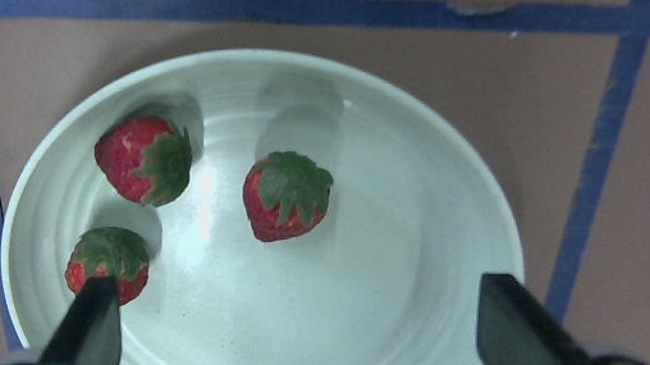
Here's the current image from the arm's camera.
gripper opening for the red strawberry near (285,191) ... 3.1 centimeters
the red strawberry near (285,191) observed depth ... 20.3 centimeters
